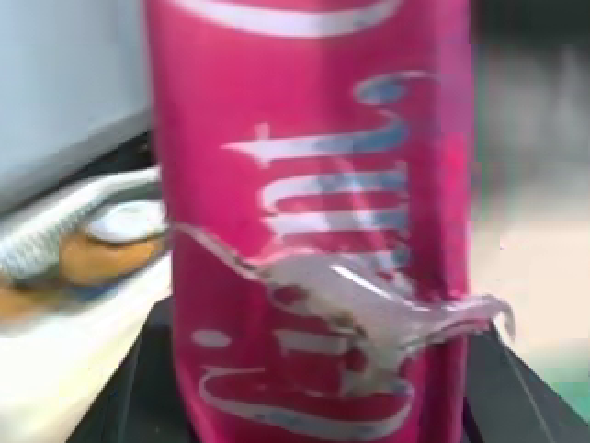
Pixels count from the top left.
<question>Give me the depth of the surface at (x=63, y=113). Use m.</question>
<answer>Around 0.864 m.</answer>
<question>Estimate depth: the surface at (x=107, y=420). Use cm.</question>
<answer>Approximately 6.5 cm.</answer>
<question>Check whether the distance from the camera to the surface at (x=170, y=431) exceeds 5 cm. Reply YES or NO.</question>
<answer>YES.</answer>
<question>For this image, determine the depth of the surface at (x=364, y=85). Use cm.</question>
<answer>About 5.8 cm.</answer>
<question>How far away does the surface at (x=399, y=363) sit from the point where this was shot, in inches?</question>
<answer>Around 2.3 in.</answer>
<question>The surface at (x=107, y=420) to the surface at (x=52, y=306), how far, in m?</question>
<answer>Around 0.514 m.</answer>
